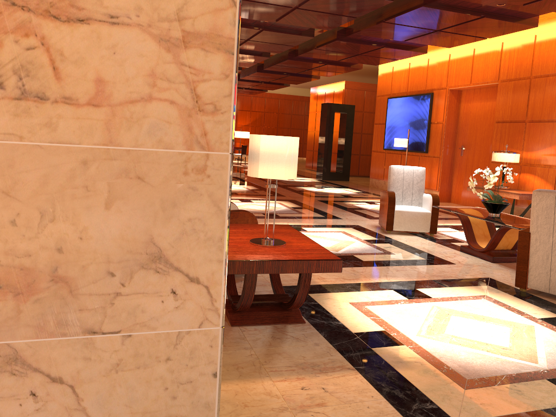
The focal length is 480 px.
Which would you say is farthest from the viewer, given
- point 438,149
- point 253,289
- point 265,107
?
point 265,107

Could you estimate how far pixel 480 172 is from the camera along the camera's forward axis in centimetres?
1053

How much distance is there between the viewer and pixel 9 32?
135 cm

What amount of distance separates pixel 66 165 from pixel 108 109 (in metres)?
0.21

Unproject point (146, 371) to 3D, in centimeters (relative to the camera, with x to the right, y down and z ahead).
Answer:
(-43, 60, 159)

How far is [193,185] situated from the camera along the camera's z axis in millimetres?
1563

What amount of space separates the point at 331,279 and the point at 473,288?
4.28 ft

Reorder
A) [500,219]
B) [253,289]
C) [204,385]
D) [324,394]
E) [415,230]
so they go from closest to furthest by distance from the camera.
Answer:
1. [204,385]
2. [324,394]
3. [253,289]
4. [500,219]
5. [415,230]

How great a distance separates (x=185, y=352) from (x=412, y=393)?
1.40 metres

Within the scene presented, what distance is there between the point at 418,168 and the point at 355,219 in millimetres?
1371

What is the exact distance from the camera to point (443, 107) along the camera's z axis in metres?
11.2

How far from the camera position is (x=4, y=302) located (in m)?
1.43

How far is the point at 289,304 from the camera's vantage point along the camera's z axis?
330 centimetres

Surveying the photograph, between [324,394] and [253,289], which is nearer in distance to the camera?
[324,394]

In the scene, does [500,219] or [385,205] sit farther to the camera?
[385,205]

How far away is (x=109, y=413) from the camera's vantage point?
1565 mm

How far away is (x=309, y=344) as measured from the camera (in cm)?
298

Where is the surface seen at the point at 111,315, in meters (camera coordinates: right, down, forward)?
(-0.53, 0.40, 1.53)

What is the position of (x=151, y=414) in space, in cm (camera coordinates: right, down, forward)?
(-42, 75, 161)

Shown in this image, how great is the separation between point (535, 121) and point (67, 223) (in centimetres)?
916

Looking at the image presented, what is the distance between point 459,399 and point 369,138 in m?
16.2

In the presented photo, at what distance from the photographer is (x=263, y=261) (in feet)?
9.31

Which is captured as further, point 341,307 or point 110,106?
point 341,307
